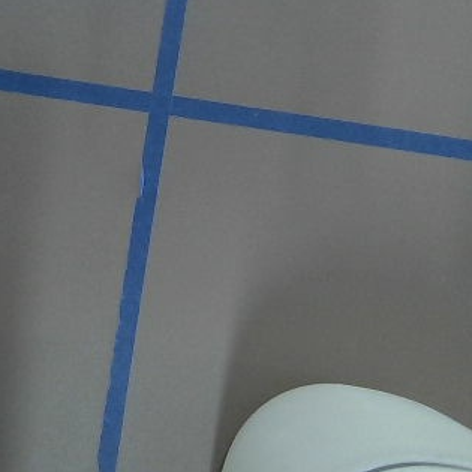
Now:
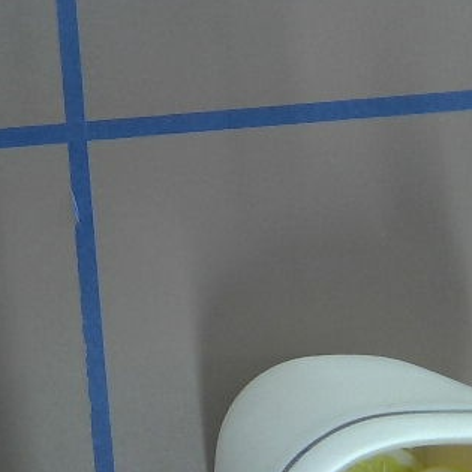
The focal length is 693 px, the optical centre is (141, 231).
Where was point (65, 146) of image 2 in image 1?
[145, 115]
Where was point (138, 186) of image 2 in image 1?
[210, 173]
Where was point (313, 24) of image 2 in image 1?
[425, 51]
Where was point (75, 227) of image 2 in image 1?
[137, 199]
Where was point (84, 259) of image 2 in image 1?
[138, 234]
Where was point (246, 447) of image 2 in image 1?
[271, 462]
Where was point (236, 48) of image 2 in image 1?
[341, 57]
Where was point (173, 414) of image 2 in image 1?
[190, 409]
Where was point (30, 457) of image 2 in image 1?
[38, 419]
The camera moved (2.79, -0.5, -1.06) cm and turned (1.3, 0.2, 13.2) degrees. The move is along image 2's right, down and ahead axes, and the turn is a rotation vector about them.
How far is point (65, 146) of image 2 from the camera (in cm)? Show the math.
In image 1: (145, 115)
Lens distortion: small
Corrected for the turn = (145, 115) rotated by (-1.3, -0.2, -13.2) degrees = (118, 133)
Disparity in x = 118 - 65 = 53 px
Pixels from centre = 118 - 141 = -23 px
Depth = (focal length * move right - pixels from centre * move ahead) / disparity = (693 * 2.79 - (-23) * (-1.06)) / 53 = (1933.47 - 24.38) / 53 = 1909.09 / 53 = 36.0 cm
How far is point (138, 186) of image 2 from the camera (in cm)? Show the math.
In image 1: (210, 173)
Lens distortion: small
Corrected for the turn = (210, 173) rotated by (-1.3, -0.2, -13.2) degrees = (194, 175)
Disparity in x = 194 - 138 = 56 px
Pixels from centre = 194 - 141 = 53 px
Depth = (focal length * move right - pixels from centre * move ahead) / disparity = (693 * 2.79 - 53 * (-1.06)) / 56 = (1933.47 - (-56.18)) / 56 = 1989.65 / 56 = 35.5 cm
